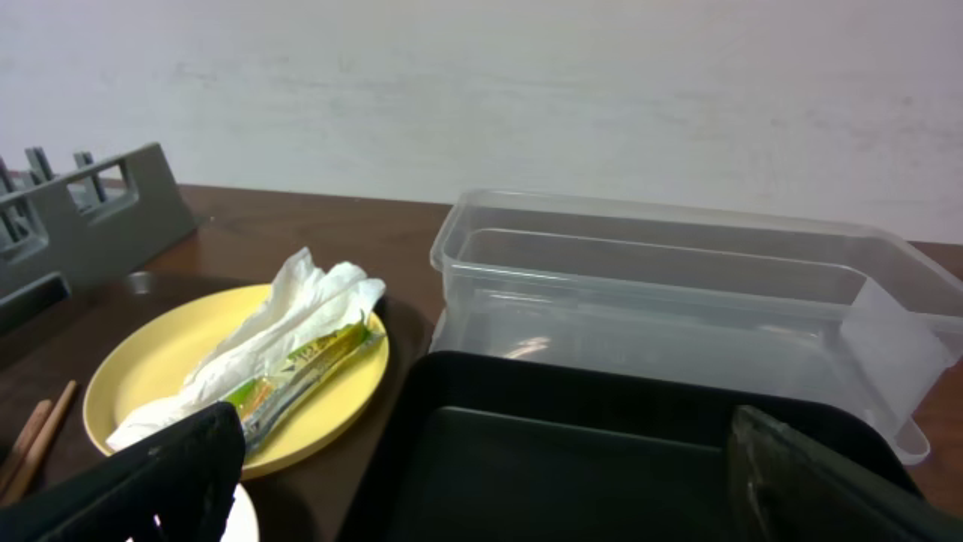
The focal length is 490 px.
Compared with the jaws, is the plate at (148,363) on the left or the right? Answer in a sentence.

To line up with the plate at (148,363), the gripper must shift left.

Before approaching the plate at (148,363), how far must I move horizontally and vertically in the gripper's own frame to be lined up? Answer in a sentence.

The sideways and vertical offset from the gripper's axis to the plate at (148,363) is 9.2 inches left and 5.2 inches down.

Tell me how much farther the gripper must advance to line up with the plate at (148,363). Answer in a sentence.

To be level with the plate at (148,363), the gripper must still advance 8.2 inches.

